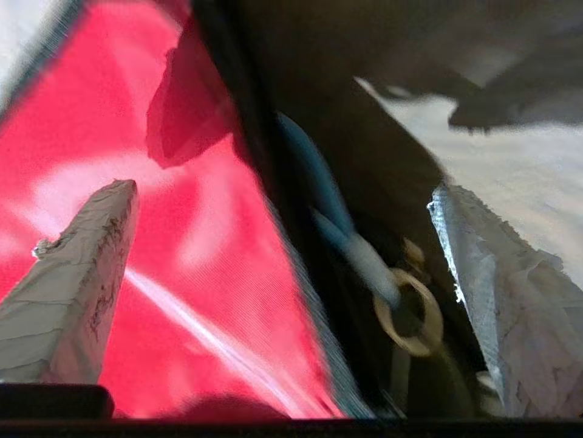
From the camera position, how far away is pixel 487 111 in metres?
0.160

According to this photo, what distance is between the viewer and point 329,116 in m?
0.176

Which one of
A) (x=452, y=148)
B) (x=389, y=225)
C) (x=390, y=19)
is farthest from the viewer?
(x=389, y=225)

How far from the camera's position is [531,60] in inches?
5.57

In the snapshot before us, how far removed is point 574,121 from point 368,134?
0.076 metres

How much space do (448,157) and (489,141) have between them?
0.017 meters

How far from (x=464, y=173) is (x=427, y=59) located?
0.061 m

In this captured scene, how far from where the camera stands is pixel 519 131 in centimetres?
16.4

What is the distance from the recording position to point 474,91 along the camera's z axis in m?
0.155

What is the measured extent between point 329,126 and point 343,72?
28mm

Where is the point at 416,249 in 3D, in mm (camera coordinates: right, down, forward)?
(71, 17, 232)

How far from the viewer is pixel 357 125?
0.177 metres

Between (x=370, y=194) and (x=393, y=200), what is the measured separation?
0.012 metres

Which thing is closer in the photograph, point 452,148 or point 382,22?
point 382,22

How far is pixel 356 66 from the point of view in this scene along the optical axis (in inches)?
6.13

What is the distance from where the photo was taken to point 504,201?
0.194 meters

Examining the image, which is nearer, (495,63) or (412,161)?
(495,63)

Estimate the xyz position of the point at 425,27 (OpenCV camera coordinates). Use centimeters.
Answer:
(4.6, -6.7, 14.0)

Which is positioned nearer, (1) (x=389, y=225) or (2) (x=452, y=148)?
(2) (x=452, y=148)

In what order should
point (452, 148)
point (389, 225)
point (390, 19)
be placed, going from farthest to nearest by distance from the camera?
1. point (389, 225)
2. point (452, 148)
3. point (390, 19)

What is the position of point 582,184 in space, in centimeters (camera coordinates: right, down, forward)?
(12.3, -1.5, 17.6)

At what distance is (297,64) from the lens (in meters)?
0.159

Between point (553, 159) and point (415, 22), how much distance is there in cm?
8.4
